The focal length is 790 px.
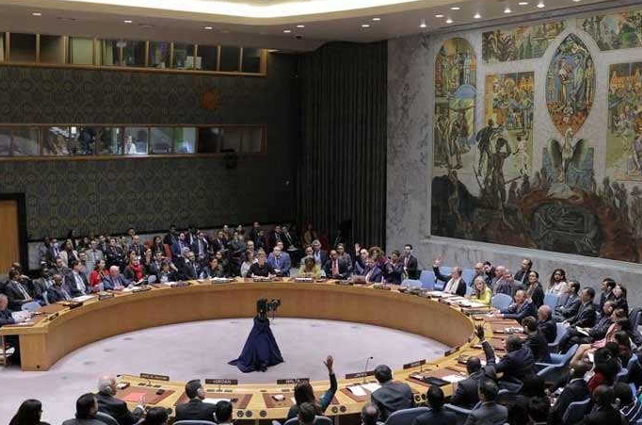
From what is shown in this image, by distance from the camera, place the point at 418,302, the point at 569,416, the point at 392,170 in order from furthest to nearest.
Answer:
the point at 392,170, the point at 418,302, the point at 569,416

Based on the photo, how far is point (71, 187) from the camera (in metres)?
19.6

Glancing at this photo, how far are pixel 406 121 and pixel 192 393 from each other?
43.7 feet

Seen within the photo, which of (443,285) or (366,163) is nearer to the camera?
(443,285)

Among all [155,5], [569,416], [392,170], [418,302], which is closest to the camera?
[569,416]

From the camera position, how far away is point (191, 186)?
21675mm

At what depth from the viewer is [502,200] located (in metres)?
17.3

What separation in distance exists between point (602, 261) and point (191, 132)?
1139 centimetres

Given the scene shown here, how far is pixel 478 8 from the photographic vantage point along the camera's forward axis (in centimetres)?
1552

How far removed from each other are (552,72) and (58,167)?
11661mm

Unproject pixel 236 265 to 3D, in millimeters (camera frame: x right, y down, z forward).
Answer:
(-2038, 1275, 19129)

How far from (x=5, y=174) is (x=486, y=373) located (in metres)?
14.3

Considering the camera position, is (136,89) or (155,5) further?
(136,89)

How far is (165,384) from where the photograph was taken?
853 centimetres

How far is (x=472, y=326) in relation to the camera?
38.0 ft

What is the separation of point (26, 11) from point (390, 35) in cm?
832

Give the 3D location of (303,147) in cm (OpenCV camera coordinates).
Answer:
(-51, -190, 2337)

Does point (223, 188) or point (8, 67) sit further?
point (223, 188)

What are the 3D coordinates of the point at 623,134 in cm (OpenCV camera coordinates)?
(550, -142, 1480)

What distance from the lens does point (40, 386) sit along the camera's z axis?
10.5 metres

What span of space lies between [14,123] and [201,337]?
27.5 ft

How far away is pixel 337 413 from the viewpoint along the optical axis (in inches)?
302

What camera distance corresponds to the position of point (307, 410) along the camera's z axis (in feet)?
21.3
